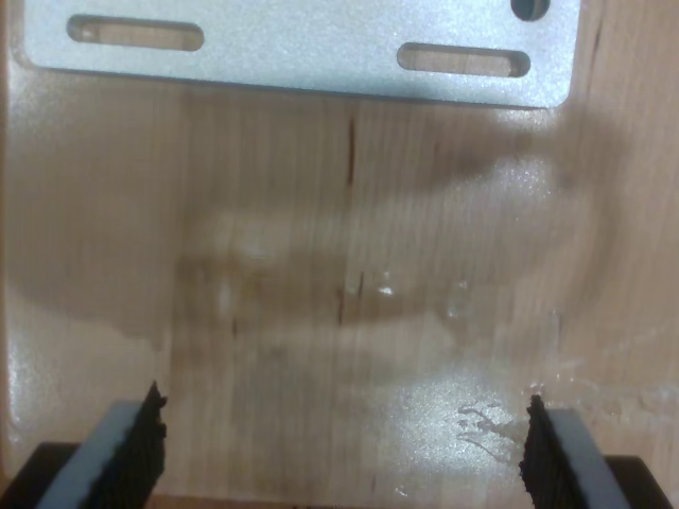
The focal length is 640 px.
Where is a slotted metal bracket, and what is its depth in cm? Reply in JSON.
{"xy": [297, 48], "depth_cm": 15.3}
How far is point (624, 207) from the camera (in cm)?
16.9
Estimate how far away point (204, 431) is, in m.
0.18
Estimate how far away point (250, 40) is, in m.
0.15
